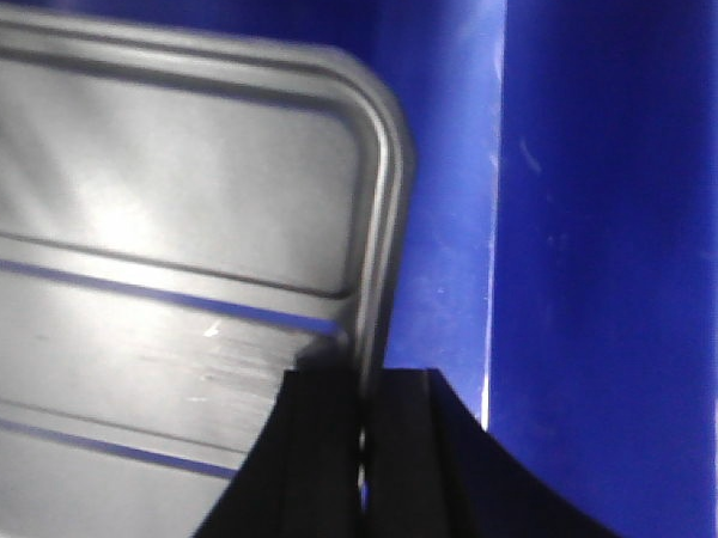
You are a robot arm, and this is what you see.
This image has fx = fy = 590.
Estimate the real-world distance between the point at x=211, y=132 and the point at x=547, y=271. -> 22.0 cm
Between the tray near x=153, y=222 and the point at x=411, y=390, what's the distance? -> 6.0 cm
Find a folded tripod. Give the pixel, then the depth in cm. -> I can't see the folded tripod here.
